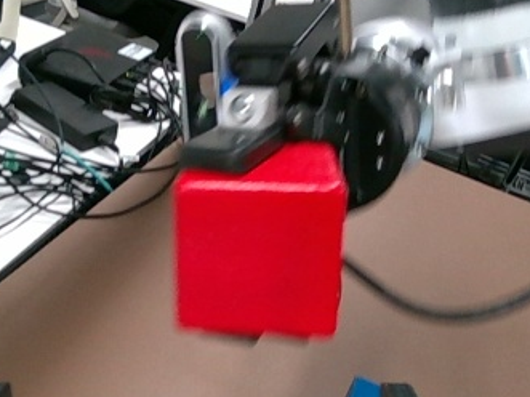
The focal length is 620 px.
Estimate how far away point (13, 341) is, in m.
0.672
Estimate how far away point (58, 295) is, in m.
0.747
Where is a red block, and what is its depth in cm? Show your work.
Position in the image: (258, 234)
Opposite edges: (260, 164), (260, 333)
Size in the image = 333 - 164 = 169 px
Real size ≈ 6.3 cm
Depth = focal length × real size / size in the image = 620 × 6.3 / 169 = 23.1 cm
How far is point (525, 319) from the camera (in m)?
0.934
